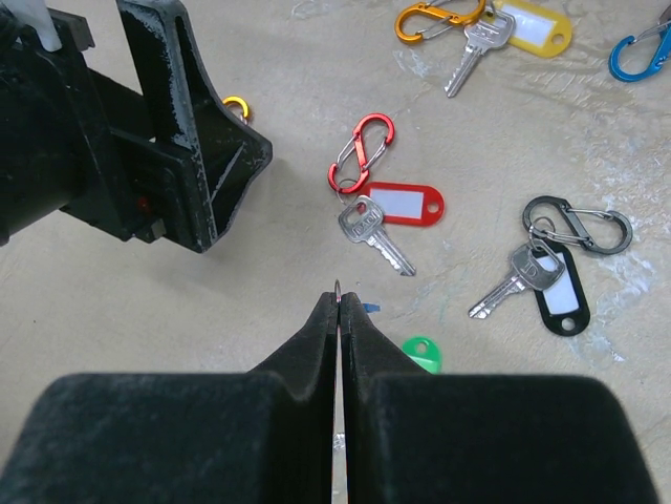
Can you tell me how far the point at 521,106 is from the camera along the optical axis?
0.727ft

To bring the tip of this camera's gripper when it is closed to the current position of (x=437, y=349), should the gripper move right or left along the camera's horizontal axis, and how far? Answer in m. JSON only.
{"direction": "right", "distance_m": 0.052}

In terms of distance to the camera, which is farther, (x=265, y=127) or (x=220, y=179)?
(x=265, y=127)

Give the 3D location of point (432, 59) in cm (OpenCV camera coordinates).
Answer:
(5.2, -11.4, 23.5)

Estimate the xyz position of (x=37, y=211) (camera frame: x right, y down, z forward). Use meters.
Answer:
(-0.111, -0.017, 0.147)

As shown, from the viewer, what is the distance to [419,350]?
0.22 m

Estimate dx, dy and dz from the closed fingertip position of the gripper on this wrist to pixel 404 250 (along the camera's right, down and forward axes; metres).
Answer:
(0.035, -0.020, 0.080)

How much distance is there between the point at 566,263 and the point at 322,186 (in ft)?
0.45

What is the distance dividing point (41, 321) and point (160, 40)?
0.24 m

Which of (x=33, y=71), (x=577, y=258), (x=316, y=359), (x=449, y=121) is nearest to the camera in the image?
(x=316, y=359)

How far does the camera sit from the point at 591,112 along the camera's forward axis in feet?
0.70

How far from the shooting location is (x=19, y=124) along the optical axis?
133mm

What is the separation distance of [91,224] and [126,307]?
0.349 ft

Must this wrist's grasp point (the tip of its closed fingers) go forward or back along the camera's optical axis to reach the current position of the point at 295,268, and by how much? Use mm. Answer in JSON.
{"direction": "forward", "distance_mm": 93}

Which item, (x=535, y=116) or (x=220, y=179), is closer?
(x=220, y=179)

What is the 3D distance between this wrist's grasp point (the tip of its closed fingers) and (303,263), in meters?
0.10

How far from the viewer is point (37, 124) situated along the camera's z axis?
0.14 metres

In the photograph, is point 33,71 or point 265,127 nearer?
point 33,71

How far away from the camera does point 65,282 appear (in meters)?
0.28

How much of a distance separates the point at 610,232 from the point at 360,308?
0.509 feet

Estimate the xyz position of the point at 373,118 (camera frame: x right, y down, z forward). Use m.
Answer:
(0.018, -0.080, 0.236)

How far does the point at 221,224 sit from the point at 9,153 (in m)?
0.08

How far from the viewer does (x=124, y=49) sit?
287mm

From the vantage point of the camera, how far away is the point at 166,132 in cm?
15.4

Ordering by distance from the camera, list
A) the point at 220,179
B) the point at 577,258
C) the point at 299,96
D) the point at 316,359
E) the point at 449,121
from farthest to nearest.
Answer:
the point at 299,96
the point at 449,121
the point at 577,258
the point at 220,179
the point at 316,359

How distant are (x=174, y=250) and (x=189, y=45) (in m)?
0.15

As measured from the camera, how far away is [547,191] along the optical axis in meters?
0.21
